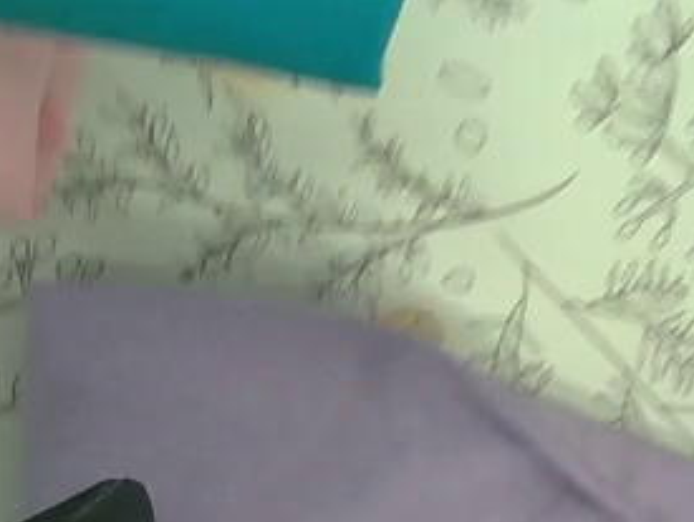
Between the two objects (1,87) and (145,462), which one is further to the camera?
(145,462)

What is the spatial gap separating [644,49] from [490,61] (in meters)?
0.037

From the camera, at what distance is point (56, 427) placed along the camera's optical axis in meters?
0.196

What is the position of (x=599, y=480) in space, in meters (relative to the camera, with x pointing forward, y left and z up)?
(0.235, -0.062, -0.054)

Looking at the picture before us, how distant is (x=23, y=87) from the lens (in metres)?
0.165

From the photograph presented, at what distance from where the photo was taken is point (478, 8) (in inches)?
8.15

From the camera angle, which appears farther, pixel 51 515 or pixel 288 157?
pixel 288 157

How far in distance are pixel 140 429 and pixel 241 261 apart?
4.0cm

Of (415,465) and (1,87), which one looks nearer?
(1,87)

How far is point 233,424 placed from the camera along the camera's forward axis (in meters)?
0.206

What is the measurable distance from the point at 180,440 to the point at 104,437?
15mm

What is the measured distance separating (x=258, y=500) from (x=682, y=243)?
0.115m

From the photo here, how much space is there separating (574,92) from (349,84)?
72 millimetres

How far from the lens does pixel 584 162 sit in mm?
219

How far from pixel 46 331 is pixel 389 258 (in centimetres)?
7.0

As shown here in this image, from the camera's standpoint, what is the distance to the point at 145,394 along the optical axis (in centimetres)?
20.0

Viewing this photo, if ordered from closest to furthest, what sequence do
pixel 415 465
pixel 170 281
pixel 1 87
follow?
pixel 1 87 → pixel 170 281 → pixel 415 465

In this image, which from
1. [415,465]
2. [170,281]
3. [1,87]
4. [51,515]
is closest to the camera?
[51,515]

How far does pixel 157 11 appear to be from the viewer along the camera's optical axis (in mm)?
144

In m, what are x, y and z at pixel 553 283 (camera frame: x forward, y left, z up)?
(0.222, -0.047, -0.005)

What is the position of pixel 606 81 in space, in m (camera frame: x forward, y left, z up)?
(0.218, -0.057, 0.039)

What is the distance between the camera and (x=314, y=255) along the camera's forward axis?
20.6 centimetres

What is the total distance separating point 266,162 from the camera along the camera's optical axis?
20.0cm
